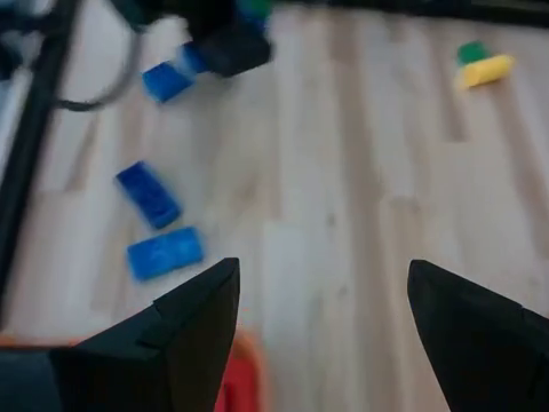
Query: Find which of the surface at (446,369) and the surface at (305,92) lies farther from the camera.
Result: the surface at (305,92)
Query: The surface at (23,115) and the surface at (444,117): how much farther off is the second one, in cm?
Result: about 7.3 centimeters
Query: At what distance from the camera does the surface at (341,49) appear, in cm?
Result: about 48.8 centimeters
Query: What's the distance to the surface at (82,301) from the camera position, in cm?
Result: about 33.7 centimeters
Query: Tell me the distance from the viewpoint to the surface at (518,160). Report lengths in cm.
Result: about 44.7 centimeters
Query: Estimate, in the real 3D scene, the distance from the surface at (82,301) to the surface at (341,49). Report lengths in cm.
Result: about 42.0 centimeters
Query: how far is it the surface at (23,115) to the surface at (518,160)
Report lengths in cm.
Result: about 56.7 centimeters
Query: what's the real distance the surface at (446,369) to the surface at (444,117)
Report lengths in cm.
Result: about 44.6 centimeters
